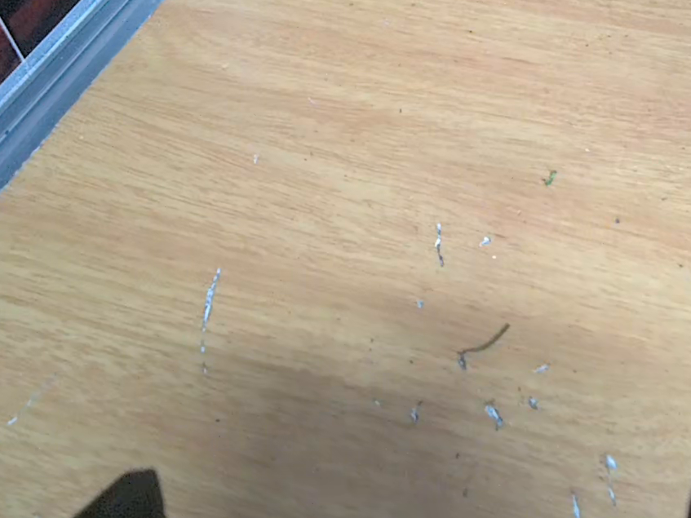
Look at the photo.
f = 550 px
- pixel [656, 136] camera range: 230 mm.
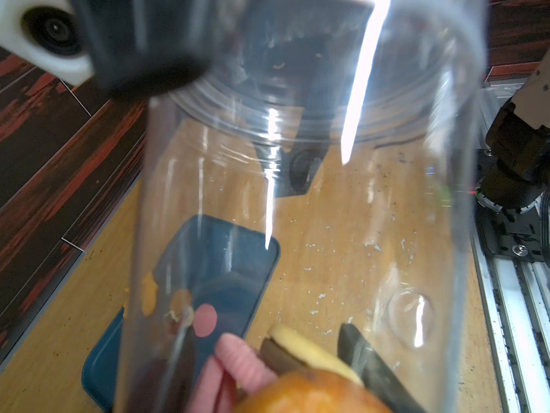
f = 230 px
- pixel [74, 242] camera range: 477 mm.
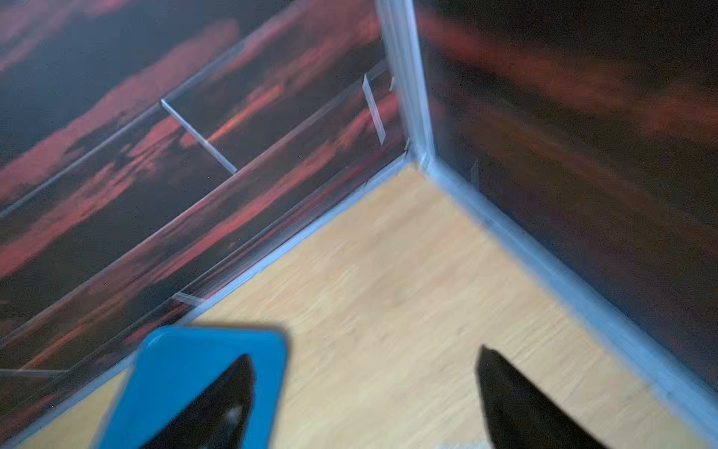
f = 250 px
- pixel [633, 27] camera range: 151 mm.
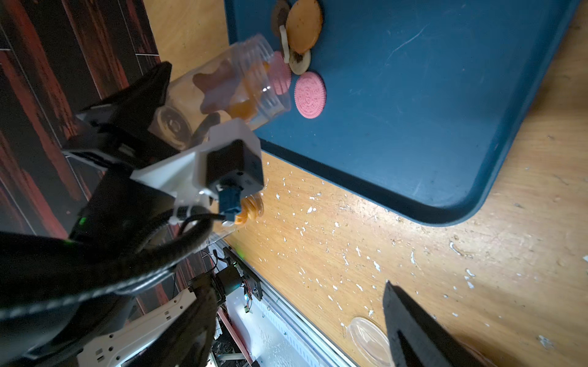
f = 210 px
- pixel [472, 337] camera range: 175 mm.
